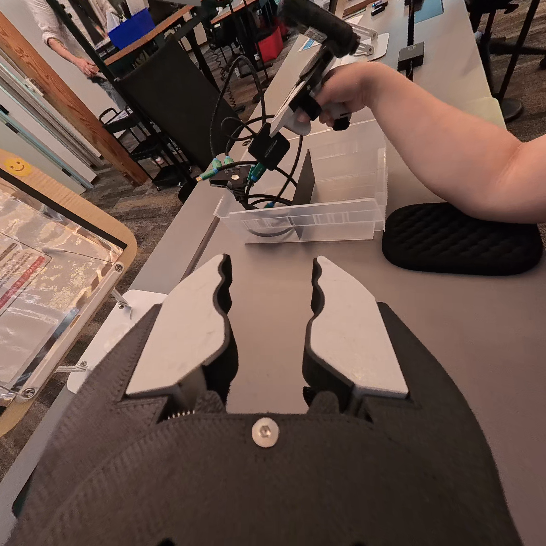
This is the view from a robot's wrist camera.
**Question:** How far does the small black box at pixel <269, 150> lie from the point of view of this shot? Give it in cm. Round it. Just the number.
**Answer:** 42

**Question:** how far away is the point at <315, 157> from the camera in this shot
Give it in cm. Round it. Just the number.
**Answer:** 50

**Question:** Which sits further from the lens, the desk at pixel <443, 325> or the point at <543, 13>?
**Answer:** point at <543, 13>

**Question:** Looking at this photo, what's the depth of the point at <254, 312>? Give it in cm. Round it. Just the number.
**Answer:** 40

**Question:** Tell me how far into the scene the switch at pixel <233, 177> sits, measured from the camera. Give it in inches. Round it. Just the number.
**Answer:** 18

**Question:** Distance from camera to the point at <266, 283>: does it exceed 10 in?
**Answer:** yes

